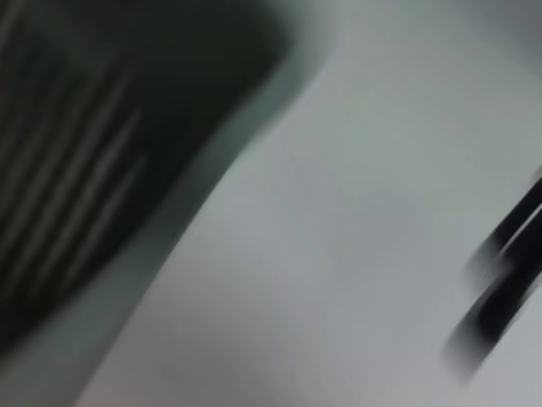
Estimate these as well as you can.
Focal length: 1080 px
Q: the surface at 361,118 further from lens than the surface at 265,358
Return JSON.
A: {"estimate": true}
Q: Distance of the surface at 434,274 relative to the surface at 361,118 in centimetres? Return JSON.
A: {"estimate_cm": 10.4}
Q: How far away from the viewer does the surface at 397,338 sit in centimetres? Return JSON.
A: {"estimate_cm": 51.3}
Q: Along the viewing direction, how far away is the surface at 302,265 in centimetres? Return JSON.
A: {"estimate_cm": 51.4}
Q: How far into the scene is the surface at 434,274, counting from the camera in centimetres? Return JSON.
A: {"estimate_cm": 54.9}
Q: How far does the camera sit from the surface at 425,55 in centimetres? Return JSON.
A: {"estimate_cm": 66.6}
